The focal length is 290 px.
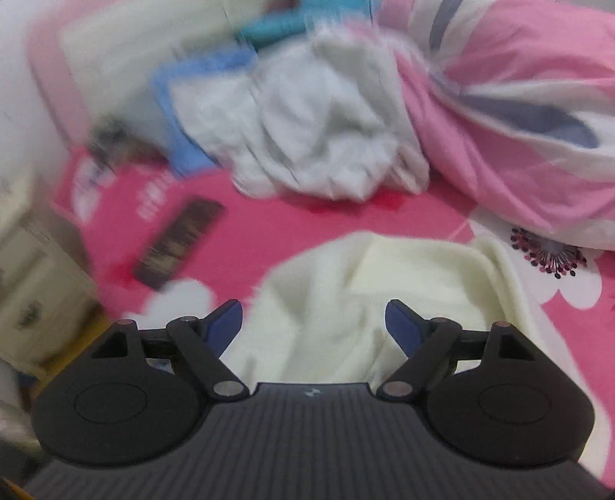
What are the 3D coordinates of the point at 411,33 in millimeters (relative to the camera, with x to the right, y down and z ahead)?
(148, -319, 332)

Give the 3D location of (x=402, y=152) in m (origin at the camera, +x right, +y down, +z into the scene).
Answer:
(0.097, -0.099, 0.293)

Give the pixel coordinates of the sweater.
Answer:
(345, 308)

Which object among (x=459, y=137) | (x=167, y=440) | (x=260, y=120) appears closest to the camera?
(x=167, y=440)

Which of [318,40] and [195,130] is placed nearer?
[318,40]

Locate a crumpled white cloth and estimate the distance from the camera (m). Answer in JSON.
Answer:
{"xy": [318, 135], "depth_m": 0.336}

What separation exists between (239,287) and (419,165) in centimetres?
22.9

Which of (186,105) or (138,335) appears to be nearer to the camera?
(138,335)

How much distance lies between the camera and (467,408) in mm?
46

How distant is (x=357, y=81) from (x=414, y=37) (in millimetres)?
135

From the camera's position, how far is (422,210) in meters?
0.307

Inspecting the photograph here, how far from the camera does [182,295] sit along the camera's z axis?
287mm

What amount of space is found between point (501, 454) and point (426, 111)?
370 mm

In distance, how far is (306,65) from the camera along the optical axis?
34.6 cm

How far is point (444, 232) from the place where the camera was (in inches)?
10.98

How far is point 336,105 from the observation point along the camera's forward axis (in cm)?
33.8

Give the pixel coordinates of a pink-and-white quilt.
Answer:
(518, 127)

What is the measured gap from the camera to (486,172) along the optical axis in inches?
10.82

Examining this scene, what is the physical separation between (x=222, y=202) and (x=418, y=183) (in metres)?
0.250

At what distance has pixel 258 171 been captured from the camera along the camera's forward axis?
381mm
